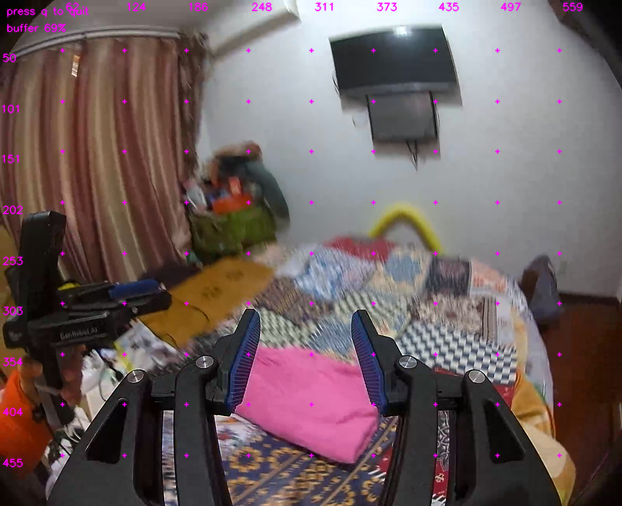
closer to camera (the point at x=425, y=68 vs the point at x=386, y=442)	the point at x=386, y=442
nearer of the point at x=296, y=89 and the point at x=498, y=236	the point at x=498, y=236
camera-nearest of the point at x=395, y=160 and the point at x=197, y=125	the point at x=395, y=160
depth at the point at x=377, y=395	0.071 m
